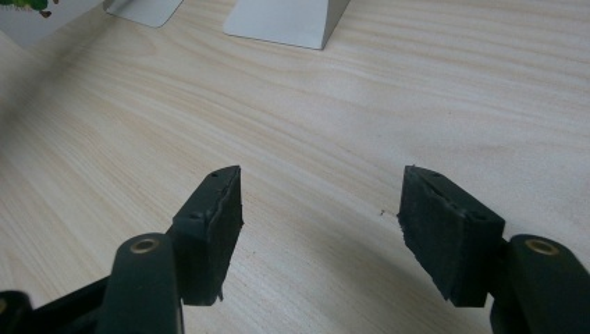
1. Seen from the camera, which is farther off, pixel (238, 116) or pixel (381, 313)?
pixel (238, 116)
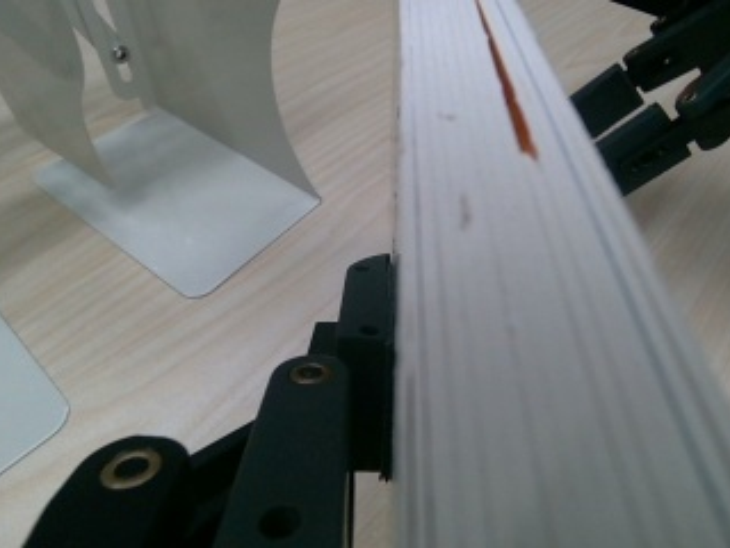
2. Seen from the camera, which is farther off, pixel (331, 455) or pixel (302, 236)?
pixel (302, 236)
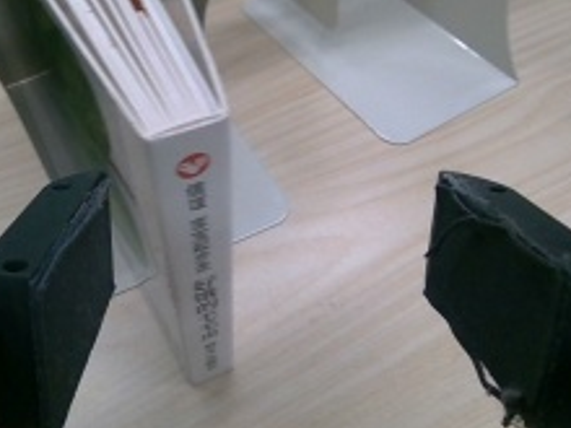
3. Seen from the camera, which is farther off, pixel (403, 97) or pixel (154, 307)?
pixel (403, 97)
